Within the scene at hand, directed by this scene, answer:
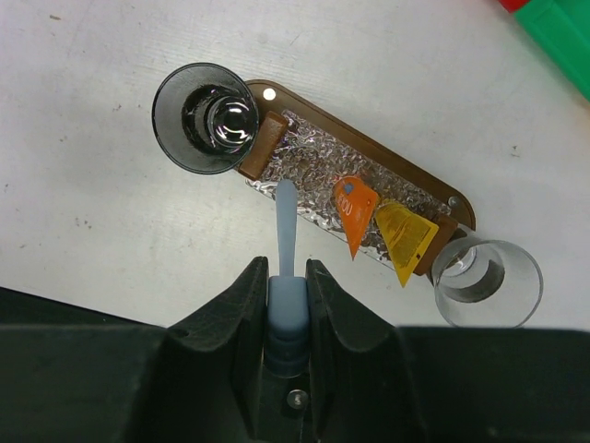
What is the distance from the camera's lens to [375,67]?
382 mm

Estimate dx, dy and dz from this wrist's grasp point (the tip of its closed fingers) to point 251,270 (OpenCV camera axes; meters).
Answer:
(-0.011, -0.001, -0.025)

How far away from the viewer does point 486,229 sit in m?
0.413

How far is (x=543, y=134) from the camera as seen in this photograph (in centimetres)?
38.3

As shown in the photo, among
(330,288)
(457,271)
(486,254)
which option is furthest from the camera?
(457,271)

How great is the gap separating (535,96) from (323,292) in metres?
0.396

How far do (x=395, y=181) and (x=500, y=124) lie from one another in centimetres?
16.4

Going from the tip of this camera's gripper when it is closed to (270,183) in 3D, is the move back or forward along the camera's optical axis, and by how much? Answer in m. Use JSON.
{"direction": "forward", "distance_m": 0.173}

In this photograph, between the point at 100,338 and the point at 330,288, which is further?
the point at 330,288

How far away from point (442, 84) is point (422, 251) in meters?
0.231

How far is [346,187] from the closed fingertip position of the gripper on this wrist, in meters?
0.164

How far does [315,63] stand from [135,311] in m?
0.382

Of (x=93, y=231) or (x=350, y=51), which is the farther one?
(x=93, y=231)

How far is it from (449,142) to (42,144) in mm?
472

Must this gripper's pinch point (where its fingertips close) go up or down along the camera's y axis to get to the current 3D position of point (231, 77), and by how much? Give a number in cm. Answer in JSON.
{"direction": "up", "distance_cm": 12.5}

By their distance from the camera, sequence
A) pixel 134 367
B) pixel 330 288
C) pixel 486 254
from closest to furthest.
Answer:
pixel 134 367 < pixel 330 288 < pixel 486 254

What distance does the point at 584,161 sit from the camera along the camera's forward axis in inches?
15.23

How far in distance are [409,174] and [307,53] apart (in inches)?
6.59

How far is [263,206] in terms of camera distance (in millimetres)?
428

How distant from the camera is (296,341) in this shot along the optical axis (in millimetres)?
110

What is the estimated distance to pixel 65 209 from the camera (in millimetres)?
450

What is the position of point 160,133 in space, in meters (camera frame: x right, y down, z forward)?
(-0.102, -0.067, 0.280)

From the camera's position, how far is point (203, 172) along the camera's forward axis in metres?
0.282

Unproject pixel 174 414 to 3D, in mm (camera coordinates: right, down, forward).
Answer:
(-12, 20, 37)

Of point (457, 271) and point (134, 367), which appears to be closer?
point (134, 367)

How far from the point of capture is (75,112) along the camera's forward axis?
418 mm

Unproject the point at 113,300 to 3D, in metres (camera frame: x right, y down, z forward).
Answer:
(-0.237, 0.106, 0.476)
